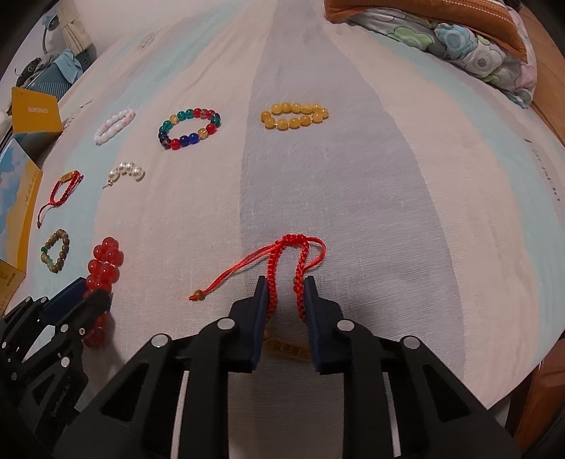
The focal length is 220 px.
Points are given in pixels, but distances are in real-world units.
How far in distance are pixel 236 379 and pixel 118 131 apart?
31.0 centimetres

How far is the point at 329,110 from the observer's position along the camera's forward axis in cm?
19.3

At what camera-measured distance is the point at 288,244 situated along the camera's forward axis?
13.4cm

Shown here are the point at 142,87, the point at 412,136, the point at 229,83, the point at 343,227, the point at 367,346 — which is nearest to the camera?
the point at 367,346

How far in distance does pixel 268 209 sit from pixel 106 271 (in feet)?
0.432

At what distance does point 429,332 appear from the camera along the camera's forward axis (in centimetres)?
10.7

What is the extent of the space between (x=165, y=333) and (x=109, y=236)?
0.095 m

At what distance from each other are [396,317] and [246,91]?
26.3 cm

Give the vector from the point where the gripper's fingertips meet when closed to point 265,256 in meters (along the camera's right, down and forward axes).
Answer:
(-0.015, -0.021, 0.003)

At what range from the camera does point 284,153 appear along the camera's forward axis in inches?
6.56

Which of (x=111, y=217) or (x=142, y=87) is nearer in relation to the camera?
(x=111, y=217)

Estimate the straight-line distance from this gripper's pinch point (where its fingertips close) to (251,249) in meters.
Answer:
0.035

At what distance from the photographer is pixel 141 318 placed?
115 millimetres

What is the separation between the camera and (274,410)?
3.67 inches

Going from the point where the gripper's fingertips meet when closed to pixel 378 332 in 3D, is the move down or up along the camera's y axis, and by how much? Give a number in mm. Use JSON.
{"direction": "down", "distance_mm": 24}

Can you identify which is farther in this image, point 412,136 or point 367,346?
point 412,136

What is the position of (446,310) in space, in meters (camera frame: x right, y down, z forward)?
(0.107, 0.054, 0.111)

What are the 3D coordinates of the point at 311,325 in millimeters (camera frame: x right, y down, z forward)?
(10, 39, 83)

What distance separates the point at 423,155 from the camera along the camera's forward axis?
168 millimetres

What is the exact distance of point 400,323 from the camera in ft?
0.367

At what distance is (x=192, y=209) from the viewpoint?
14.6 cm

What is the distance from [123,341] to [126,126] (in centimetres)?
25.9

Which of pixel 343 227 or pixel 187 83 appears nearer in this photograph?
pixel 343 227

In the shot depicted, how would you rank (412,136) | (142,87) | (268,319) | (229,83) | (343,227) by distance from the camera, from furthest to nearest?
1. (142,87)
2. (229,83)
3. (412,136)
4. (343,227)
5. (268,319)

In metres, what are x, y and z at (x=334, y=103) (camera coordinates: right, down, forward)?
(0.049, -0.134, 0.199)

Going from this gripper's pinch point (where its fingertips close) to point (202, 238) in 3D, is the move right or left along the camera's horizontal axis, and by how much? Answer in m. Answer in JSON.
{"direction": "left", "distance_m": 0.058}

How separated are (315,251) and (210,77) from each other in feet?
0.965
